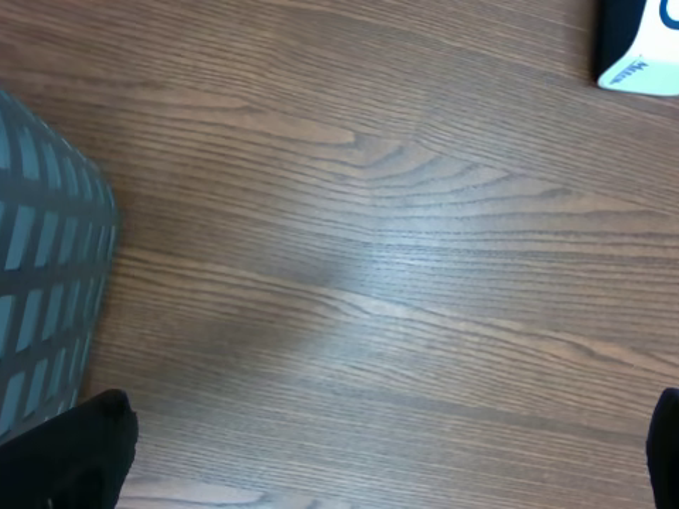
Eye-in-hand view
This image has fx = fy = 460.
(1) How far does the point at 28,378 lie from the point of view of this shot?
a: 4.8 centimeters
b: 10.1 centimeters
c: 44.0 centimeters
d: 21.0 centimeters
Solution: d
(2) How far does the point at 157,280 lie from the point of view of this shot?
a: 140.0 centimeters
b: 69.4 centimeters
c: 34.4 centimeters
Solution: c
(3) How far does the point at 573,88 lie from the point of view of this shot?
a: 23.2 centimeters
b: 8.8 centimeters
c: 14.3 centimeters
d: 37.5 centimeters
Solution: d
(4) How far does the point at 136,143 lie from the point of view of this shot?
a: 67.3 centimeters
b: 34.3 centimeters
Solution: b
(5) How far does the point at 494,381 lie from the point of view of this shot?
a: 54.8 centimeters
b: 36.8 centimeters
Solution: b
(6) How far does the point at 358,256 lie from the point of view of this shot?
a: 22.0 centimeters
b: 35.8 centimeters
Solution: b
